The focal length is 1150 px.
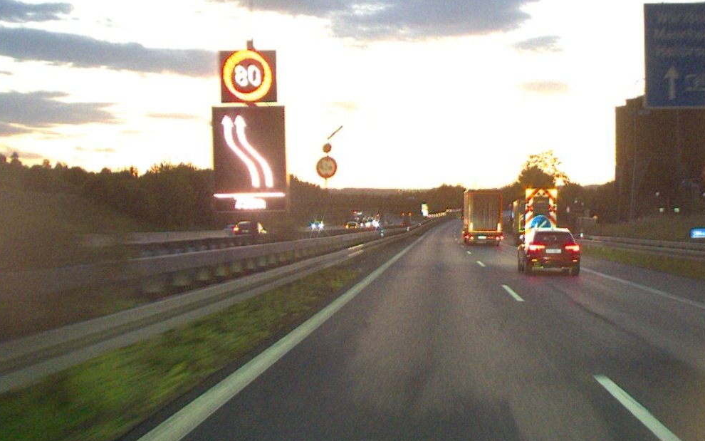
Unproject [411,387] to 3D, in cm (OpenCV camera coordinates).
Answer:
(57, 153, 1109)

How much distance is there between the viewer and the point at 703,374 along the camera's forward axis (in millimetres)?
11989

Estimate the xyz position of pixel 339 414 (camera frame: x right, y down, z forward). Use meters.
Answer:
(-0.11, 1.51, 9.49)

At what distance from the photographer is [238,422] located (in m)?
9.10

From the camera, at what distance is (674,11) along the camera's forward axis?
3862cm

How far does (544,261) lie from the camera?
34966mm

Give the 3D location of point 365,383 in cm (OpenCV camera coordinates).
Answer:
(14, 156, 1157)

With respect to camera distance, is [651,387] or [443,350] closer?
[651,387]

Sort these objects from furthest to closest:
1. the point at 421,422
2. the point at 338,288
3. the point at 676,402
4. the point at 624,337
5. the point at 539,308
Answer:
the point at 338,288, the point at 539,308, the point at 624,337, the point at 676,402, the point at 421,422

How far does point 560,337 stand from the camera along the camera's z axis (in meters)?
16.1

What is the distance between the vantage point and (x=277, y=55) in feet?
92.2

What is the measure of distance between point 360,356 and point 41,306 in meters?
5.06

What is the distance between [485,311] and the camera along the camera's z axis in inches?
813

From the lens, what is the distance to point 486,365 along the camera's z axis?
12.8 metres

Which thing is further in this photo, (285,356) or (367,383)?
(285,356)

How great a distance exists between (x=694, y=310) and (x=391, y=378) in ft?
36.9

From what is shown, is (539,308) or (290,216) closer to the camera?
(539,308)

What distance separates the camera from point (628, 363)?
12.8 m

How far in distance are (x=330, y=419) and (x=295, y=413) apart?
455 millimetres

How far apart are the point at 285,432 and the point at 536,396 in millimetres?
2833

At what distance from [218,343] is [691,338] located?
21.4 ft

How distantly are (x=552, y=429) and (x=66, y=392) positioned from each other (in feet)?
13.9

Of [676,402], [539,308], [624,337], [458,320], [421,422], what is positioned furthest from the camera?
[539,308]
